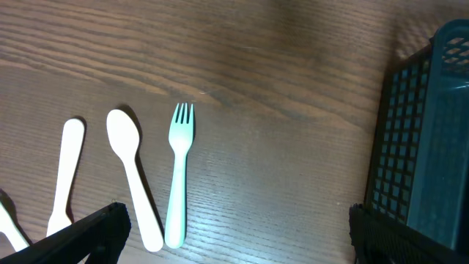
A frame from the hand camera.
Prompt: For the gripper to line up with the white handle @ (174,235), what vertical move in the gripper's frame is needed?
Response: Down by 14.3 cm.

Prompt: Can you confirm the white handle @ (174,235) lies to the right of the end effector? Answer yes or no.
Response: No.

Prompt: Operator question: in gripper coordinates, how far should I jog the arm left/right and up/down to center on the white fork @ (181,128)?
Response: Left by 5.9 cm, then down by 3.7 cm.

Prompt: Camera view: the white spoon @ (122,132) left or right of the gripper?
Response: Left.

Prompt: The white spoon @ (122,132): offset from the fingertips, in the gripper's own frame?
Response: Left by 12.4 cm, then down by 4.2 cm, then forward by 16.1 cm.

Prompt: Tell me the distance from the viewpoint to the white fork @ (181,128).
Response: About 25.6 cm.

